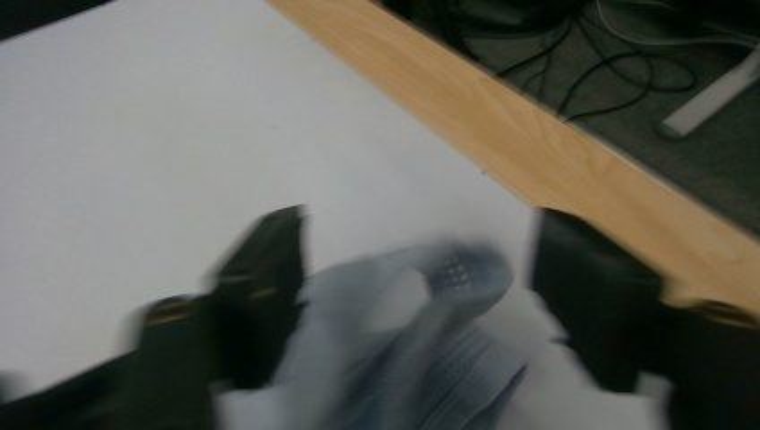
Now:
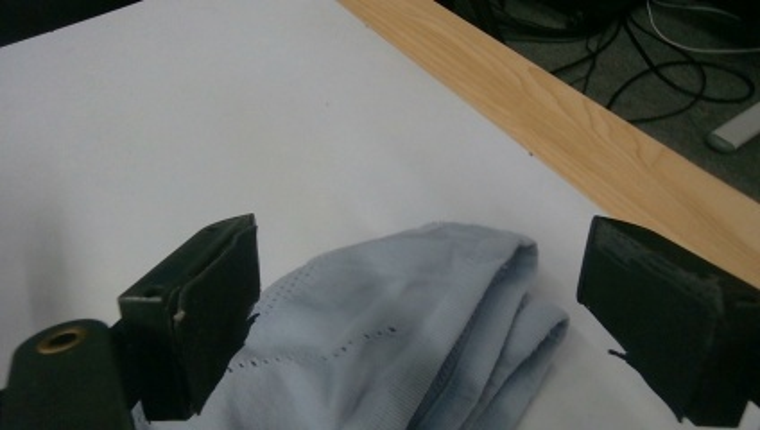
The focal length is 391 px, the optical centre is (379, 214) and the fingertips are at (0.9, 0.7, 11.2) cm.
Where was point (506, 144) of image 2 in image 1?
[459, 162]
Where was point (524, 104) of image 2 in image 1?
[476, 117]
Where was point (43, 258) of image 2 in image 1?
out of view
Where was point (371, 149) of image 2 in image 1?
[323, 173]
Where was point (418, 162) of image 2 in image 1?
[372, 185]
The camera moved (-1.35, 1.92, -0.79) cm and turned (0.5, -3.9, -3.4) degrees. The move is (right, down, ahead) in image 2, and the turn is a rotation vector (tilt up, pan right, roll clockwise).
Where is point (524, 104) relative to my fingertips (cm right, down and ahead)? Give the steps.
Match in image 1: (476, 117)
Lens distortion: small
Without the rotation = (476, 117) rotated by (-0.5, 3.9, 3.4) degrees = (510, 126)
Shift in y = 126 - 104 = 22 px
Pixels from centre = 126 - 214 = -88 px
Depth = (focal length × move down - pixels from centre × move ahead) / shift = (391 × 1.92 - (-88) × (-0.79)) / 22 = (750.72 - 69.52) / 22 = 681.2 / 22 = 31.0 cm
Right of the camera = (x - centre x) × depth / focal length = (524 - 379) × 31.0 / 391 = 11.5 cm
Down from the camera = (y - centre y) × depth / focal length = (104 - 214) × 31.0 / 391 = -8.7 cm
From the fingertips = (right, down, depth) - fingertips = (11.5, -8.7, 31.0) - (0.9, 0.7, 11.2) = (10.6, -9.4, 19.8) cm
If I closed now, would that point be between the fingertips? no
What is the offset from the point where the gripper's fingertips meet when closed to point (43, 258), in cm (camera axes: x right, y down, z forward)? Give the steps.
Match in image 1: out of view, so can't triangulate
Depth ≈ 23.7 cm
Right of the camera ≈ -20.6 cm
Down from the camera ≈ 2.7 cm
From the fingertips = (right, down, depth) - fingertips = (-20.6, 2.7, 23.7) - (0.9, 0.7, 11.2) = (-21.5, 2.0, 12.5) cm
If I closed now, would that point be between the fingertips? no
